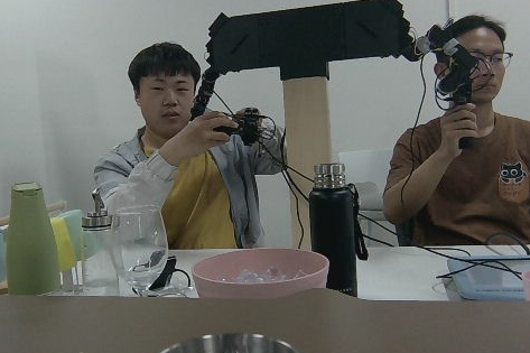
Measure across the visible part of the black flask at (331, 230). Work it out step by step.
Real span ≈ 6.8 cm
Edge pixels: (311, 231), (354, 229)
Span in pixels = √((354 - 311)² + (231 - 229)²) = 43 px
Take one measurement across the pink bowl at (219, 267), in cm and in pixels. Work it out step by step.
Real span ≈ 19.4 cm
Edge pixels: (192, 272), (327, 272)
Span in pixels = 327 - 192 = 135 px
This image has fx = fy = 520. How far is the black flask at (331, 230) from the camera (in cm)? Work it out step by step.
Distance from the camera = focal length · real span / span in pixels = 520 · 6.8 / 43 = 82.2 cm
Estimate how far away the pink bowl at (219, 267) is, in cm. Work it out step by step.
Distance from the camera = focal length · real span / span in pixels = 520 · 19.4 / 135 = 74.7 cm
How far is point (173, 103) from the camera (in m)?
1.37
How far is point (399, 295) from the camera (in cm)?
86.6
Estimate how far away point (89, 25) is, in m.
2.65
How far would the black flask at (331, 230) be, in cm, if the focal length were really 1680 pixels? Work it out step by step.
Distance from the camera = focal length · real span / span in pixels = 1680 · 6.8 / 43 = 265.7 cm
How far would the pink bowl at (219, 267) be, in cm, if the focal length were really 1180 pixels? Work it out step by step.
Distance from the camera = focal length · real span / span in pixels = 1180 · 19.4 / 135 = 169.6 cm
